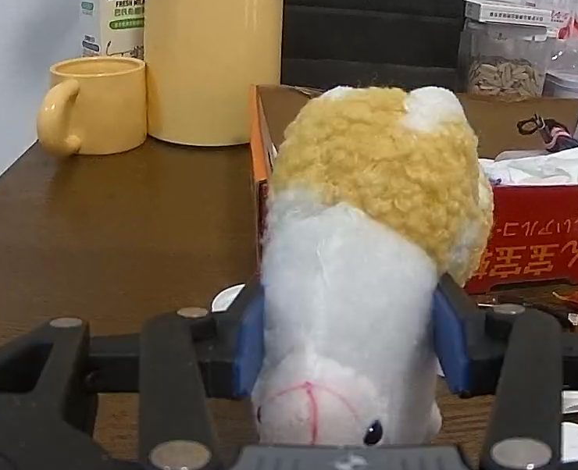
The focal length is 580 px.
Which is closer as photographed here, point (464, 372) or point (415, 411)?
point (464, 372)

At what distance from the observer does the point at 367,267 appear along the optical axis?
0.12 meters

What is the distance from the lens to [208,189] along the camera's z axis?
1.523ft

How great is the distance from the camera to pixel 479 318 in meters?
0.11

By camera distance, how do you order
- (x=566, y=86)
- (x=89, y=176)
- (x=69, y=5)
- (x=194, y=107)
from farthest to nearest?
(x=69, y=5)
(x=566, y=86)
(x=194, y=107)
(x=89, y=176)

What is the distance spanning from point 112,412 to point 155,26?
390mm

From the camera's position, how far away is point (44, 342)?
9.5 cm

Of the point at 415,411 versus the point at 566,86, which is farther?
the point at 566,86

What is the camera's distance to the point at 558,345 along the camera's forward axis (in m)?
0.09

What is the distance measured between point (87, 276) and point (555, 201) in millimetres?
274

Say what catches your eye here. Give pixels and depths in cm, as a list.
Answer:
- white-and-yellow plush toy (369, 230): 12.8 cm

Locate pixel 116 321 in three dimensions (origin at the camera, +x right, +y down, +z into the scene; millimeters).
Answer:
(-91, 47, 300)

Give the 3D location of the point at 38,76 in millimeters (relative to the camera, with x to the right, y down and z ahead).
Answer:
(-367, -214, 769)

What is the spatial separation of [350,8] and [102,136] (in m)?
0.33

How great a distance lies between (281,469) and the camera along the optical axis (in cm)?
6.3

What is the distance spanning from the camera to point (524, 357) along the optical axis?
0.283 feet

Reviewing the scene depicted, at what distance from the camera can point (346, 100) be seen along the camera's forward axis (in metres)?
0.14

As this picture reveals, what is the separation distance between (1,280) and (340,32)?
48.2 cm
